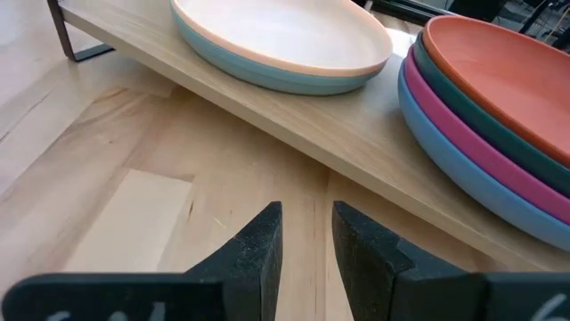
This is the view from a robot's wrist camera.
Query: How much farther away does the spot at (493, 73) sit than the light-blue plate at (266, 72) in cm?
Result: 5 cm
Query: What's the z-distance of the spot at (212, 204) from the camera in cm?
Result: 19 cm
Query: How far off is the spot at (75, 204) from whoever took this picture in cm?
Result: 17 cm
